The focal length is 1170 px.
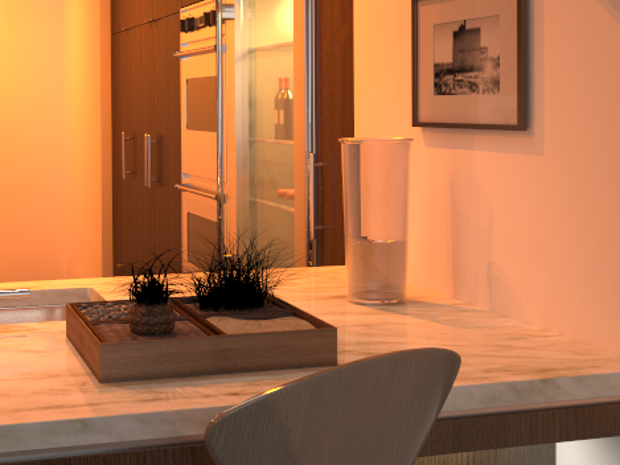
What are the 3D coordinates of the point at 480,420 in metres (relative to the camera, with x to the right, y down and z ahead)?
(0.26, 0.28, 1.81)

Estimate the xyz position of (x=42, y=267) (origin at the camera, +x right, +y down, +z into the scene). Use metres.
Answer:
(-1.90, 0.25, 8.31)

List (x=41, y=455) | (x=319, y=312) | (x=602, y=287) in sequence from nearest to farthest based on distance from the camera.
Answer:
(x=41, y=455) < (x=602, y=287) < (x=319, y=312)

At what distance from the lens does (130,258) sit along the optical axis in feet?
20.8

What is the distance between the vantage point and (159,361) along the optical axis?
6.00 ft

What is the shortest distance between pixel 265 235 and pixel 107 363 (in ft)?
7.26

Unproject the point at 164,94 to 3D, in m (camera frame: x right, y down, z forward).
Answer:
(-0.68, -0.64, 5.40)

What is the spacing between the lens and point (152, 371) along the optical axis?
1.83 meters

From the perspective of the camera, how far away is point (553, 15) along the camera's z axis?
7.02 ft

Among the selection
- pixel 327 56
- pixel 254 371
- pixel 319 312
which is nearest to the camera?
pixel 254 371

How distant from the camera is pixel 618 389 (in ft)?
6.20

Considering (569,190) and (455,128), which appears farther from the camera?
(455,128)

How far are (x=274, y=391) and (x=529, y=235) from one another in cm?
109

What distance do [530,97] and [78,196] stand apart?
5.77 metres

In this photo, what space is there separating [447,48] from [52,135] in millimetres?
6117

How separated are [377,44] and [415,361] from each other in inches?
63.5

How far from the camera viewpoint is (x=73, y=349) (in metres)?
2.05

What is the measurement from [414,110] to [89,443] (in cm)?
132

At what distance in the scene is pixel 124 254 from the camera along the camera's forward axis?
647 cm

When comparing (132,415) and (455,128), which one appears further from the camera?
(455,128)

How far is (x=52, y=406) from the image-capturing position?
5.47ft

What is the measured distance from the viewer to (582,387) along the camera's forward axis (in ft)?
6.12
